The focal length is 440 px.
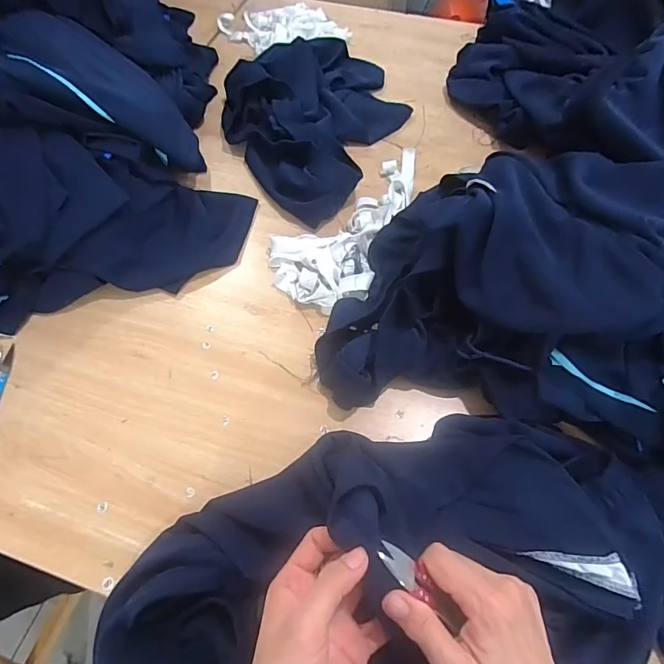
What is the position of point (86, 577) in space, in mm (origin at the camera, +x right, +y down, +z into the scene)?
(-243, 243, 436)

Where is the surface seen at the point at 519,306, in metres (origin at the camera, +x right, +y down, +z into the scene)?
(0.192, -0.026, 0.450)

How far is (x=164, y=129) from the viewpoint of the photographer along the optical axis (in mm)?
629

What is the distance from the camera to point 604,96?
0.520 metres

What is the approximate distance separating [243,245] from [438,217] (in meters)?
0.291

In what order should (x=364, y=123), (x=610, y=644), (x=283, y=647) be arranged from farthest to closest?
(x=364, y=123) > (x=610, y=644) > (x=283, y=647)

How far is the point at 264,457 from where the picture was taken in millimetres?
500

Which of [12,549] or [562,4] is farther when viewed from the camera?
[562,4]

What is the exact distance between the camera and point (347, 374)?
19.46 inches

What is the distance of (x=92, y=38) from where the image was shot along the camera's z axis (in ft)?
2.098

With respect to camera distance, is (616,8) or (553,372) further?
(616,8)

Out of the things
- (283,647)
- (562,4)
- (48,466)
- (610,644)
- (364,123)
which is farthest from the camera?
(562,4)

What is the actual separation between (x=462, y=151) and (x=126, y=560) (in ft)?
2.454

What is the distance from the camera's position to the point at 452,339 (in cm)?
52.2

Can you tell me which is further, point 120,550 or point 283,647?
point 120,550

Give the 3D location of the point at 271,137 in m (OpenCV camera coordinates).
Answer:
(-0.096, -0.311, 0.704)

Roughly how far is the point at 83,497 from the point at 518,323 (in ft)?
1.640

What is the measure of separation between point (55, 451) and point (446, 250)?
1.653 ft

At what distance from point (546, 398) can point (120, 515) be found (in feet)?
1.520

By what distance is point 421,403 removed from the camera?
52.4 centimetres

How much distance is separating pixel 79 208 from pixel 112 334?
0.545 feet

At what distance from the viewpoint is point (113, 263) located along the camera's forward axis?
22.97 inches

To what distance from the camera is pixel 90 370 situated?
0.552m
